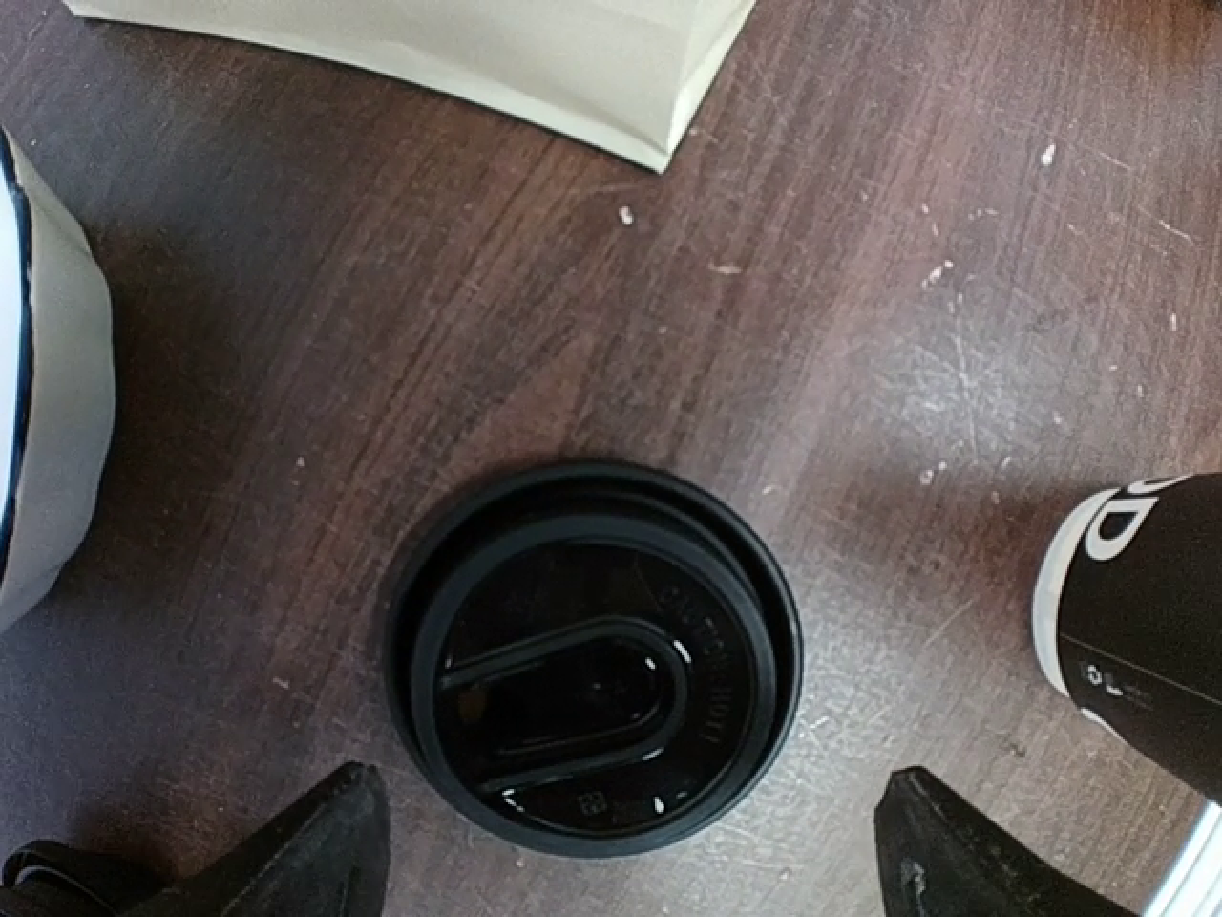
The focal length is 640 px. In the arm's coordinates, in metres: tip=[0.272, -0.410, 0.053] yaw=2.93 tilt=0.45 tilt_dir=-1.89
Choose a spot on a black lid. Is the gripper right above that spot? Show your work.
Black lid: at (596, 654)
Spot straight below the gripper: (629, 754)
Offset right in the image ≈ -0.006 m
Offset up in the image ≈ 0.020 m
Image right, in the arm's axes = (cos(yaw), sin(yaw)) = (cos(2.93), sin(2.93)) = (-0.978, 0.210)
Image up, in the arm's axes = (-sin(yaw), cos(yaw)) = (-0.210, -0.978)
Move = offset right × image right + offset up × image up = -0.006 × (-0.978, 0.210) + 0.020 × (-0.210, -0.978) = (0.002, -0.021) m
New position = tip + move = (0.272, -0.410) + (0.002, -0.021) = (0.274, -0.431) m
Distance to move = √(0.002² + (-0.021)²) = 0.021 m
Lined up (within 0.02 m)? 0.021 ≥ 0.02, so no
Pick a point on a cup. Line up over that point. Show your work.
Cup: at (1127, 610)
Spot straight below the gripper: (629, 754)
Offset right in the image ≈ 0.102 m
Offset up in the image ≈ 0.026 m
Image right, in the arm's axes = (cos(yaw), sin(yaw)) = (cos(2.93), sin(2.93)) = (-0.978, 0.210)
Image up, in the arm's axes = (-sin(yaw), cos(yaw)) = (-0.210, -0.978)
Move = offset right × image right + offset up × image up = 0.102 × (-0.978, 0.210) + 0.026 × (-0.210, -0.978) = (-0.105, -0.004) m
New position = tip + move = (0.272, -0.410) + (-0.105, -0.004) = (0.167, -0.414) m
Distance to move = √((-0.105)² + (-0.004)²) = 0.105 m
Lined up already (within 0.02 m)? 0.105 ≥ 0.02, so no
